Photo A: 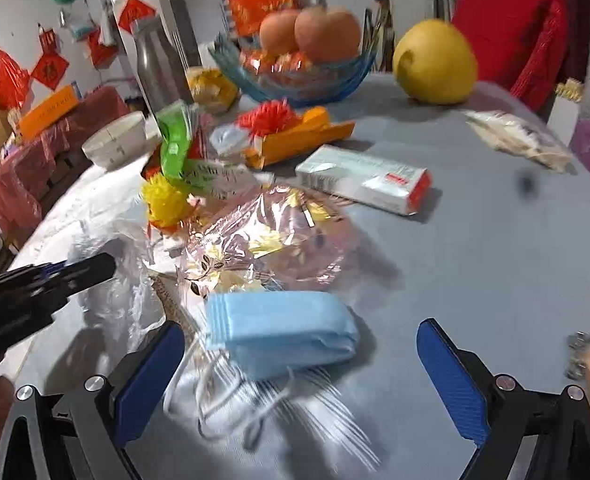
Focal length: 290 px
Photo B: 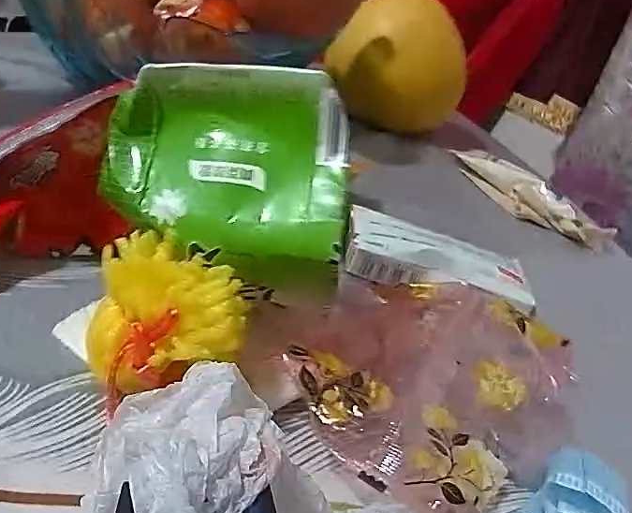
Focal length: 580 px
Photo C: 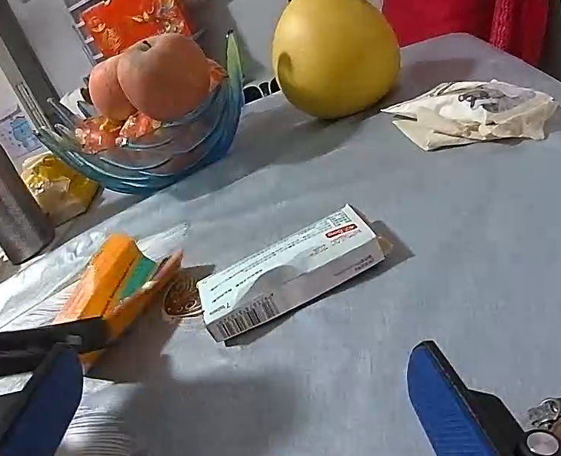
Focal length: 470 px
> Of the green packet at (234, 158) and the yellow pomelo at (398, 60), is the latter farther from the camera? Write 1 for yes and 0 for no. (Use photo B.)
1
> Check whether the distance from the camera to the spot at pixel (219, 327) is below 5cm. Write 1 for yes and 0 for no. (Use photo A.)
0
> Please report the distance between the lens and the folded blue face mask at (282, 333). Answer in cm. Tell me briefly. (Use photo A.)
Roughly 12.2cm.
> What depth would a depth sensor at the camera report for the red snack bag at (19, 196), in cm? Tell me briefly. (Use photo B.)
19.9cm, roughly.
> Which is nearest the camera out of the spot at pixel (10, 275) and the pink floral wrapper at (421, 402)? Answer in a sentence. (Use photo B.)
That's the pink floral wrapper at (421, 402).
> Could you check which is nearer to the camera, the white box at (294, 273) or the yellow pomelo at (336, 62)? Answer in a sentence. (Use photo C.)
The white box is closer.
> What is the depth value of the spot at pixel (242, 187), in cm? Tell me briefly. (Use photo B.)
About 17.5cm from the camera.
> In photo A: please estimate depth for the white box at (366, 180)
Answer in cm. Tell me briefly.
Somewhere near 20.5cm.
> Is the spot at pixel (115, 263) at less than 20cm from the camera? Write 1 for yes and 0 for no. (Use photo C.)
0
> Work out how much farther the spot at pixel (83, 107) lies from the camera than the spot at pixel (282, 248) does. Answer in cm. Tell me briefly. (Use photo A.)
Approximately 103.2cm.
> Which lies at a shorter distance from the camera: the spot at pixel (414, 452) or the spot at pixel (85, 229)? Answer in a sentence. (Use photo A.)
The spot at pixel (414, 452) is in front.
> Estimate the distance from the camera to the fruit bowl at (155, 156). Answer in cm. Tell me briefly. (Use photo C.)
About 42.5cm.
